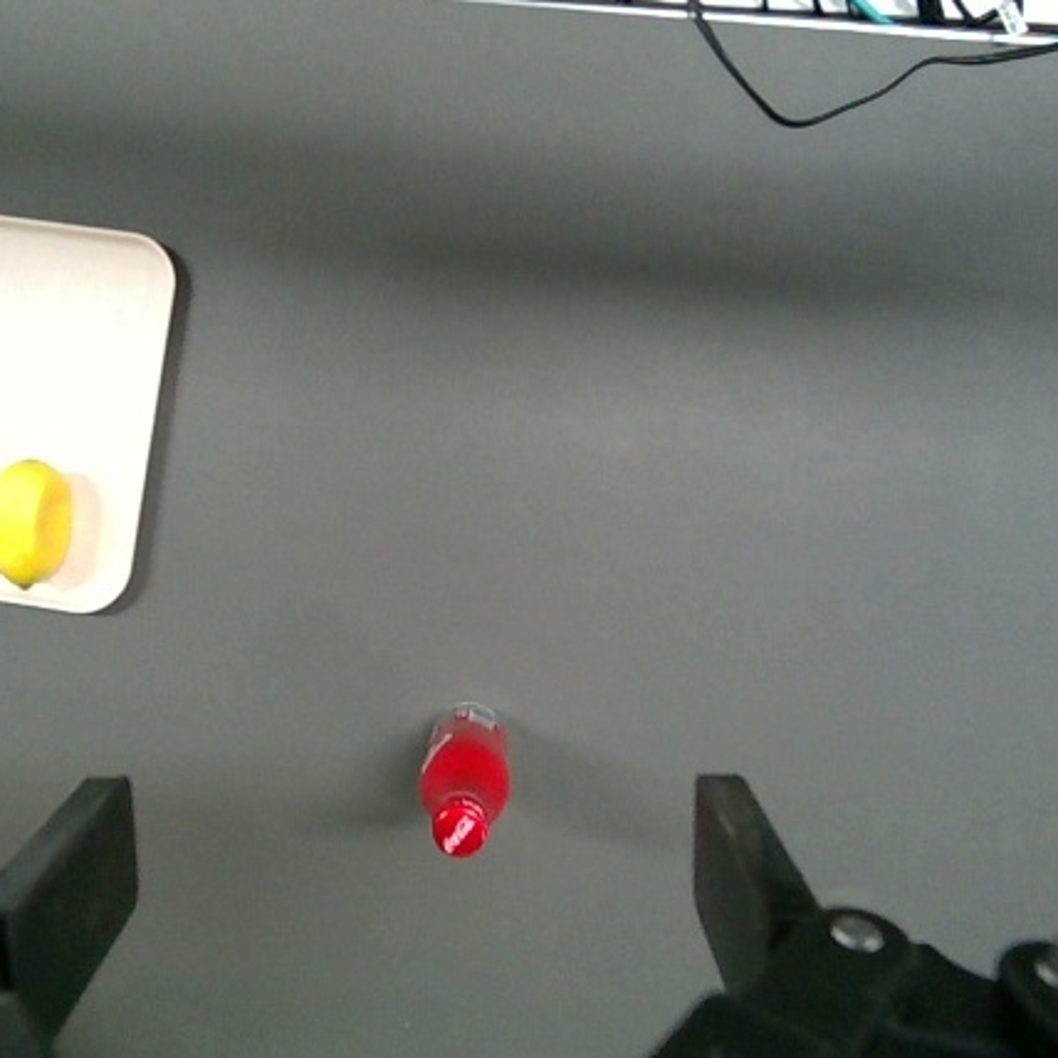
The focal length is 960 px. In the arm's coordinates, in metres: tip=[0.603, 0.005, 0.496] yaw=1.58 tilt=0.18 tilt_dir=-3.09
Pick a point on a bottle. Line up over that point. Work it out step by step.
Bottle: pixel (465, 784)
Spot straight below the gripper: (462, 580)
Offset right in the image ≈ 0.003 m
Offset up in the image ≈ -0.097 m
Image right, in the arm's axes = (cos(yaw), sin(yaw)) = (cos(1.58), sin(1.58)) = (-0.009, 1.000)
Image up, in the arm's axes = (-sin(yaw), cos(yaw)) = (-1.000, -0.009)
Move = offset right × image right + offset up × image up = 0.003 × (-0.009, 1.000) + (-0.097) × (-1.000, -0.009) = (0.097, 0.004) m
Goal = tip + move = (0.603, 0.005) + (0.097, 0.004) = (0.700, 0.009) m
Length of the move = √(0.097² + 0.004²) = 0.097 m
Lined up before moving (within 0.02 m)? 0.097 ≥ 0.02, so no
